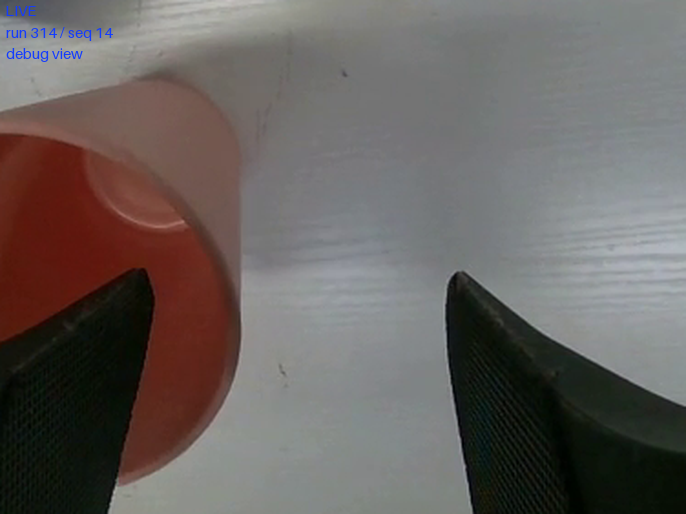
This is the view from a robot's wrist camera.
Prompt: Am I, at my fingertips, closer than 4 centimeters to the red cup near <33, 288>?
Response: No.

